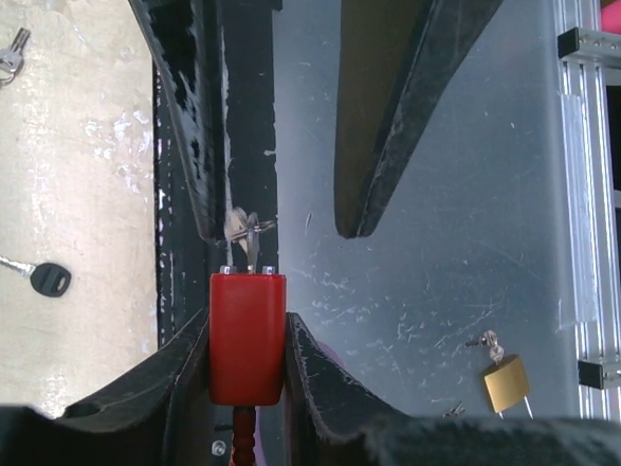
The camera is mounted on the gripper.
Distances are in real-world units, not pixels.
Input: Measure how far the spot at pixel x=79, y=153 and the spot at pixel x=321, y=251 are from each other.
Output: about 9.3 inches
Input: From where this photo was taken, how far away is the spot at pixel x=79, y=153?
Output: about 14.7 inches
Input: Which is the more faraway one, the spot at pixel x=179, y=348 or the spot at pixel x=446, y=121?
Output: the spot at pixel x=446, y=121
Input: Estimate how far from the lens the spot at pixel x=321, y=251 is.
Output: about 17.8 inches
Input: Need depth of the spot at pixel x=529, y=406 from the camera.
Output: about 21.5 inches
